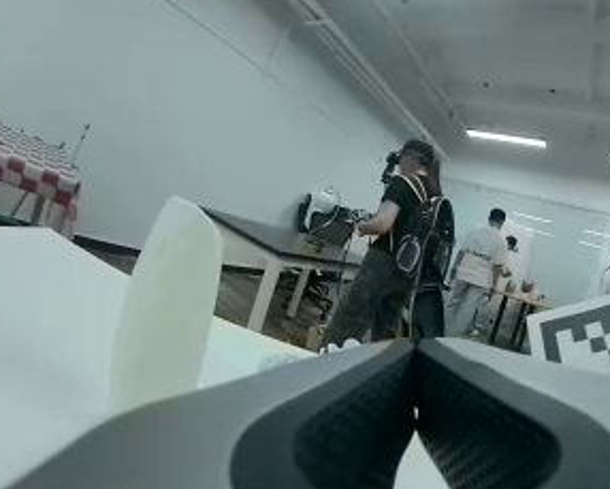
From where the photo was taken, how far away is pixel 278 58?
10.519 feet

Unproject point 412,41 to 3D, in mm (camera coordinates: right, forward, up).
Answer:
(1360, 3742, 2842)

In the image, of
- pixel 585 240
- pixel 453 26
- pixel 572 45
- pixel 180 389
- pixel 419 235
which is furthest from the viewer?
pixel 585 240

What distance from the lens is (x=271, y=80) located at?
10.697ft

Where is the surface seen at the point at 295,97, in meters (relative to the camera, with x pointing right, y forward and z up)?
(-0.177, 3.518, 1.662)

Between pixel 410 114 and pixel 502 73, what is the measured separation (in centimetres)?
150.1

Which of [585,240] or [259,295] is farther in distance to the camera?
[585,240]

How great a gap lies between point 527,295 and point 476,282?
988 mm

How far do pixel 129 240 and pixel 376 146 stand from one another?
11.425 ft

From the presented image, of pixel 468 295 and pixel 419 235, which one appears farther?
pixel 468 295

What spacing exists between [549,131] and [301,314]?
469.2 centimetres

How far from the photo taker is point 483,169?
4.840 m

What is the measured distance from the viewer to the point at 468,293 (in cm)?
319.7

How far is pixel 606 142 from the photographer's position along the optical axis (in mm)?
3381

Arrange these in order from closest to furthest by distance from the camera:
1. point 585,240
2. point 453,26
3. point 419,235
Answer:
point 419,235, point 453,26, point 585,240

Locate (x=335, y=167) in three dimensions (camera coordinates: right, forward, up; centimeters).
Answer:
(39.3, 432.2, 104.1)

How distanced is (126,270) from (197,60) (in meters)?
1.894

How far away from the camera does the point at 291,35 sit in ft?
10.374

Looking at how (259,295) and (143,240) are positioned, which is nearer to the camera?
(259,295)

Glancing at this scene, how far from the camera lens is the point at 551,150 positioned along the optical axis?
403.6 cm

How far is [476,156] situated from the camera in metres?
4.938

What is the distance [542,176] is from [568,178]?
43.2 centimetres

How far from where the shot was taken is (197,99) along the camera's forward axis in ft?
9.516
